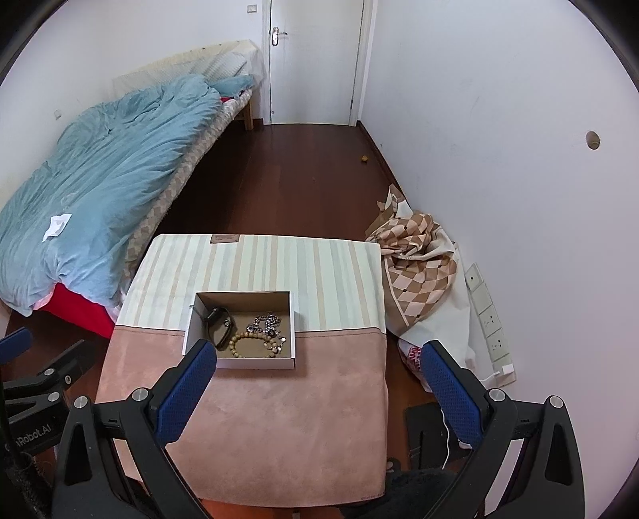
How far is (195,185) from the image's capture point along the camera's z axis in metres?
1.445

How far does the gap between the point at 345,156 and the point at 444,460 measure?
1.974 metres

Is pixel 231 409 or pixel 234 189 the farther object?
pixel 234 189

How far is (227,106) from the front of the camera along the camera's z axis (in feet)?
4.045

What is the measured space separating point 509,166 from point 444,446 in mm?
946

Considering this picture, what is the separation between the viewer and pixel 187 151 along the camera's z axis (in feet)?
2.702

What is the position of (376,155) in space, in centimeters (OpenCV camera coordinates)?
(46.2, -90.9, 175.0)

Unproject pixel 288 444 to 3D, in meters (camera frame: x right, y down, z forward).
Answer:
(-0.047, 0.278, 0.322)

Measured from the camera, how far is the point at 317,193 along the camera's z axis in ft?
4.715

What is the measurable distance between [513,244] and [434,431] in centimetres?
67.3

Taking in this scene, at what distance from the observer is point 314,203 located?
1380mm

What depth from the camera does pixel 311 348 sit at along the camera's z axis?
0.428 meters

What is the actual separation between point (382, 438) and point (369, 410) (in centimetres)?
5.8

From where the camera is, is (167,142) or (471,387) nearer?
(471,387)

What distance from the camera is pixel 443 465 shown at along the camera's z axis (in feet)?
1.885

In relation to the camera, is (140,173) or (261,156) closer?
(140,173)

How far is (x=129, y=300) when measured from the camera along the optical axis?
0.447 metres

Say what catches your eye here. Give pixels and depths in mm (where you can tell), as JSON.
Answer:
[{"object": "beaded bracelet", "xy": [252, 344]}, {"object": "blue duvet", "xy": [100, 168]}, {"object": "silver chain", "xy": [266, 322]}, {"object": "small white cardboard box", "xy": [256, 364], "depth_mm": 365}, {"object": "white door", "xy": [316, 60], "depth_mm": 1600}]
